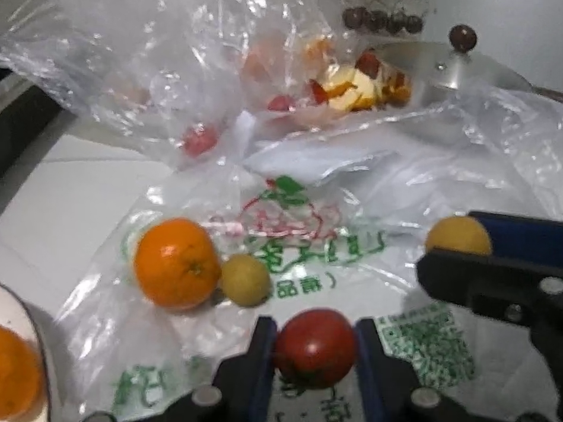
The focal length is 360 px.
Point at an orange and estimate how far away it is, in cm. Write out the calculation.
Pixel: (174, 261)
Edges: (160, 223), (192, 308)
Span in pixels = √((192 − 160)² + (308 − 223)²) = 91 px
Actual span ≈ 4.3 cm
Depth = focal length × actual span / span in pixels = 360 × 4.3 / 91 = 17.0 cm
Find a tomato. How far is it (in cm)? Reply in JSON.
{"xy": [316, 347], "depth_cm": 10.5}
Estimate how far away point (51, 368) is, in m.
0.12
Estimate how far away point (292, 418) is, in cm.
14.5
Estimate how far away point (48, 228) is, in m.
0.22
